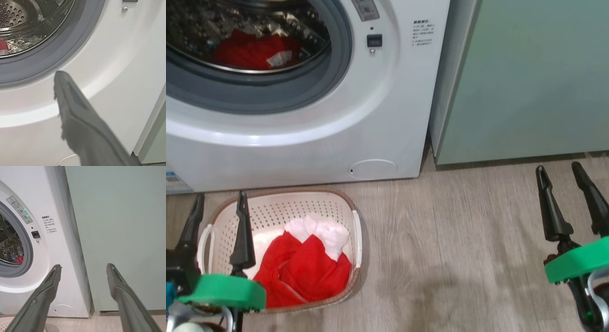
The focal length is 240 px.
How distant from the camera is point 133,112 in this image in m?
0.50

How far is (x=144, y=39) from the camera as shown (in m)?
0.39

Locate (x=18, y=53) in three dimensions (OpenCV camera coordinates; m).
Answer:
(-0.109, -0.049, 0.398)

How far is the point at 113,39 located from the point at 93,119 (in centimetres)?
32.6

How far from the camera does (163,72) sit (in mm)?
447

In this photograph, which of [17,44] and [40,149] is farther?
[40,149]

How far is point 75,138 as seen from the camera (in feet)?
0.29

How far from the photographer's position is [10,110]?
445 mm

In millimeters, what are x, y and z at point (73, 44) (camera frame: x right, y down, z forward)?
(-14, -60, 382)

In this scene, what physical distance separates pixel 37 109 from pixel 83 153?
1.258 ft

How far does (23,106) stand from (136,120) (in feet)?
0.72

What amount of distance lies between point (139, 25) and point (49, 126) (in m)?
0.24

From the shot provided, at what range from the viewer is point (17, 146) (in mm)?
489

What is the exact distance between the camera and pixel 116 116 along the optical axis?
1.615ft

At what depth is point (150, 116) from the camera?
55.1 centimetres

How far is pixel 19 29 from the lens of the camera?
38.4cm

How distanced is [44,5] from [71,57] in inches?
3.81

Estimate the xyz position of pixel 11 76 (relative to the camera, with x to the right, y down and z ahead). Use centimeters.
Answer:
(-12.0, -0.9, 39.8)

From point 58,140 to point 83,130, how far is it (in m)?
0.44
